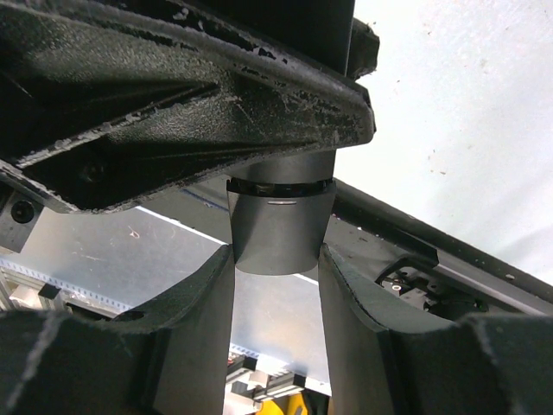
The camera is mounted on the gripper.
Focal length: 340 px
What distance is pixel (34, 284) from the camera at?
around 69.5 centimeters
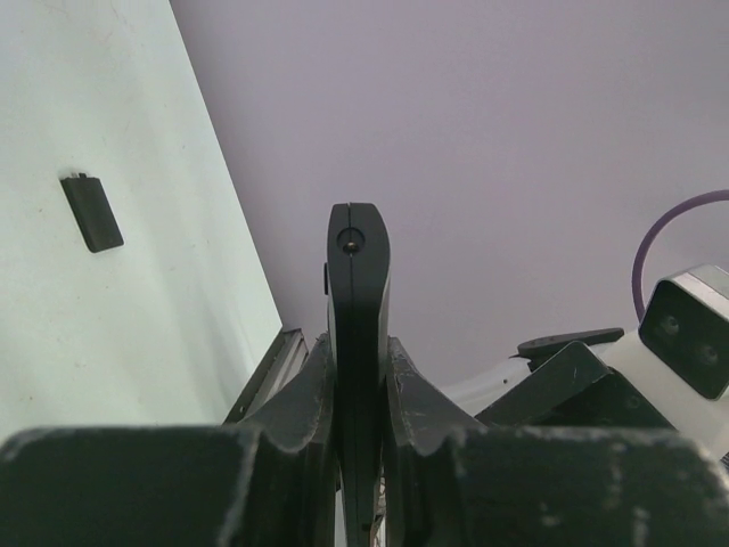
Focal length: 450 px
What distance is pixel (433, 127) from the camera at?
around 71.3 centimeters
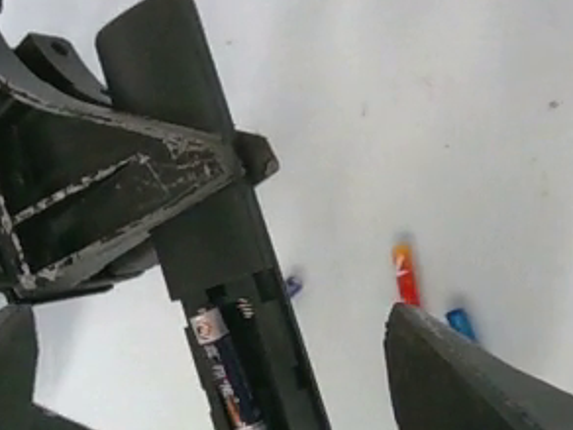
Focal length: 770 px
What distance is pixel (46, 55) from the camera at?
around 29.1 centimeters
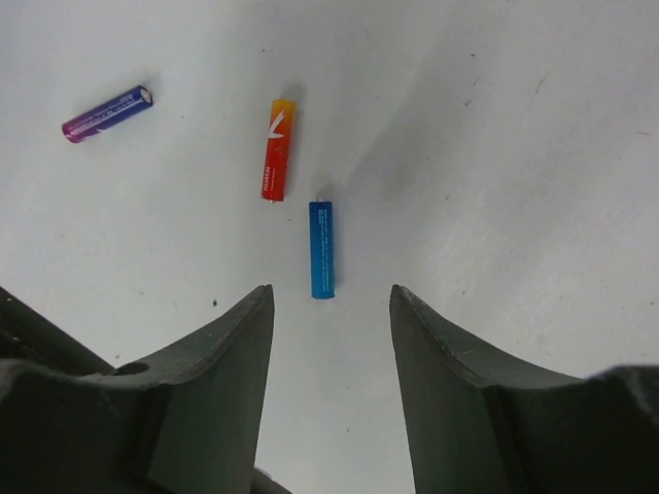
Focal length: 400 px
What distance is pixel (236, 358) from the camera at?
around 9.2 centimeters
